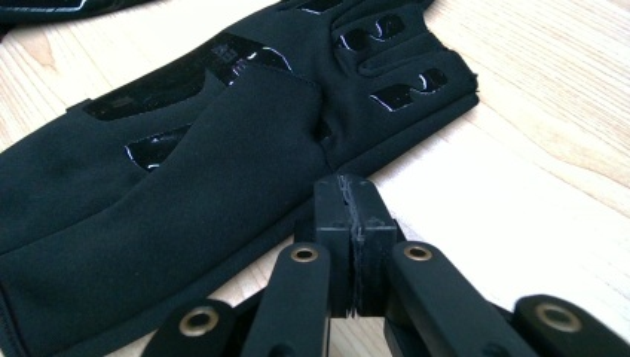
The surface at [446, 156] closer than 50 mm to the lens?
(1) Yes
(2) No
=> (2) No
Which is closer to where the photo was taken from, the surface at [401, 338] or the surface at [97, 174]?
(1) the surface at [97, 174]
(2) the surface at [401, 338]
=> (2) the surface at [401, 338]
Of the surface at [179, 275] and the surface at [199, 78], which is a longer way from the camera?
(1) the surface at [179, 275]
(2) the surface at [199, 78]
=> (2) the surface at [199, 78]
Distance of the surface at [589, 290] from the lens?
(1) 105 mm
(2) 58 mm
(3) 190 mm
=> (1) 105 mm
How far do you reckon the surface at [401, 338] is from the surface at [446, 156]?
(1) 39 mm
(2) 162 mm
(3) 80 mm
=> (3) 80 mm
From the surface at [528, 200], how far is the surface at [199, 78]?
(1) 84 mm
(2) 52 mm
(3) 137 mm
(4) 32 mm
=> (3) 137 mm
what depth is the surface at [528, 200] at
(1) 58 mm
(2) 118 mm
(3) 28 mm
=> (2) 118 mm
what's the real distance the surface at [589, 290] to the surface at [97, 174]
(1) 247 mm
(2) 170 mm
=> (2) 170 mm
